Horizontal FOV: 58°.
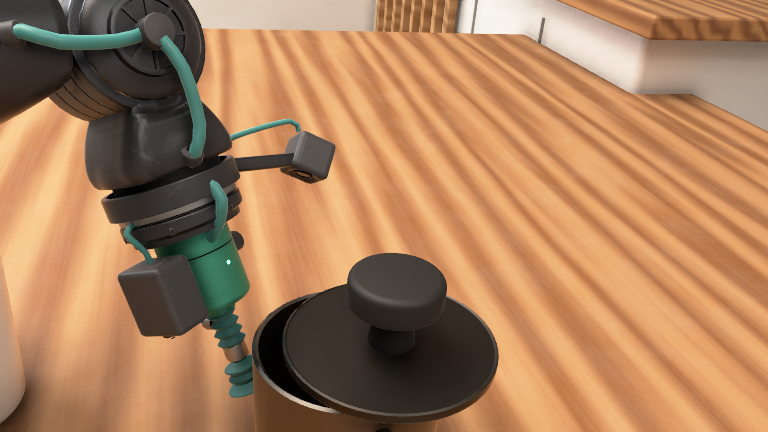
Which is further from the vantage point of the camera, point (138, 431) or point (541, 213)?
point (541, 213)

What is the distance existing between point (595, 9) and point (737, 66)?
255 mm

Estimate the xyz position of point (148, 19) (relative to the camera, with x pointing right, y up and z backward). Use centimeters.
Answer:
(-10.4, 8.7, -30.9)

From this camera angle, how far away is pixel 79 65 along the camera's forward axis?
30.8 cm

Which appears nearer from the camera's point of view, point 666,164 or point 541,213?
point 541,213

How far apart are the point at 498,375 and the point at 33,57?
0.339 meters

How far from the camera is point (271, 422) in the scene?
33.5 cm

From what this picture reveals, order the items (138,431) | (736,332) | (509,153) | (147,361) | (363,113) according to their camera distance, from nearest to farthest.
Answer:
(138,431) → (147,361) → (736,332) → (509,153) → (363,113)

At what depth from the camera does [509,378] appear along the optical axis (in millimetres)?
474

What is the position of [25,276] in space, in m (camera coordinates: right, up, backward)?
(-0.273, -0.046, -0.533)

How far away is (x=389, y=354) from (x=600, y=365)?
0.717 feet

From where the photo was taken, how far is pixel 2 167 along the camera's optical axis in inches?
27.43

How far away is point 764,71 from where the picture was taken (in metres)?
1.169

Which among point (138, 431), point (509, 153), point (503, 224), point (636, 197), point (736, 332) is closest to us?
point (138, 431)

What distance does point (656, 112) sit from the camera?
1.041m

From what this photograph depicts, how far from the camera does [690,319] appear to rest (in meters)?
0.556

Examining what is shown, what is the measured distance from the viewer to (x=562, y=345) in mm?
512

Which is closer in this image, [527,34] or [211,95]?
[211,95]

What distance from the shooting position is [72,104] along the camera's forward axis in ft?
1.116

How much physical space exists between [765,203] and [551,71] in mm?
506

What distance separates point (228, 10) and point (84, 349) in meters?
2.047

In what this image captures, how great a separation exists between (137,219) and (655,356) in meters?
0.374

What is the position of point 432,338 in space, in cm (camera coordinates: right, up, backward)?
(2.5, -6.2, -35.5)
